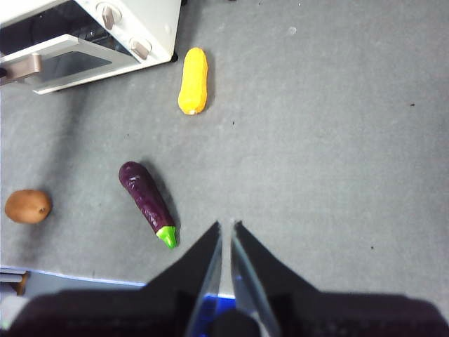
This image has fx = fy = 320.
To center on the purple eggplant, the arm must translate left.
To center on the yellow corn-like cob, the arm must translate left.
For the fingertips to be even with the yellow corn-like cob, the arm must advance 42.4 centimeters.
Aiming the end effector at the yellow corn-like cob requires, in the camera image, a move up.
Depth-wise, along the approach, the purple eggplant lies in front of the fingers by 31.6 centimeters.
